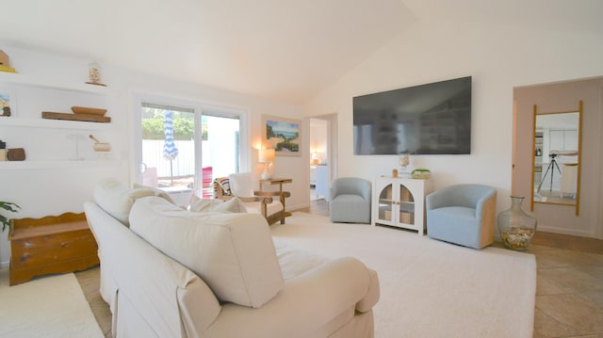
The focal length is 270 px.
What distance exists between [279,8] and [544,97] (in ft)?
13.6

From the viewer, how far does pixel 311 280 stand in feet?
3.87

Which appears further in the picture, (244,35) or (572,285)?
(244,35)

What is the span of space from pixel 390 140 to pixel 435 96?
38.5 inches

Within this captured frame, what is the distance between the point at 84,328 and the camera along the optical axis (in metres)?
1.88

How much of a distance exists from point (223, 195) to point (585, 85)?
5.48m

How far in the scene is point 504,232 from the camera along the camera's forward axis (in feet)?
11.3

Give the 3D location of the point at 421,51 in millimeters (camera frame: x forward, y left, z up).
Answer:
(4371, -1929, 1891)

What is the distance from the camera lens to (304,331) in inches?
41.2

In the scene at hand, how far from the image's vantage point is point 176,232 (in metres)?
1.05

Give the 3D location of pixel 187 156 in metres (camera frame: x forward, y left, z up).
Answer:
(4.41, 1.84, 0.20)

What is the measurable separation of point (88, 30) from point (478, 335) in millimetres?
4452

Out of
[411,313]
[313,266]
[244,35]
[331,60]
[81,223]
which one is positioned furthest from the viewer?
[331,60]

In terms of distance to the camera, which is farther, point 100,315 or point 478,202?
point 478,202

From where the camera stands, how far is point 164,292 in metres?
0.92

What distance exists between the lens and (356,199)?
4.71 metres

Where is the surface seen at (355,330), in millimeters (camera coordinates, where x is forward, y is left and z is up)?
(1357, -270, -808)

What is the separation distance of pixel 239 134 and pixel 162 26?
233 cm

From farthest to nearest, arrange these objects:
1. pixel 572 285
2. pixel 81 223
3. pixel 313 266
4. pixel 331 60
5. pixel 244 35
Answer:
pixel 331 60 → pixel 244 35 → pixel 81 223 → pixel 572 285 → pixel 313 266

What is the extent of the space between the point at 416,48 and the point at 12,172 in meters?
5.58

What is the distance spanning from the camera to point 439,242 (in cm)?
365

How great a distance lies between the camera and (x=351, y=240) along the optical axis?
3.75m

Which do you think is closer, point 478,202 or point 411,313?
point 411,313
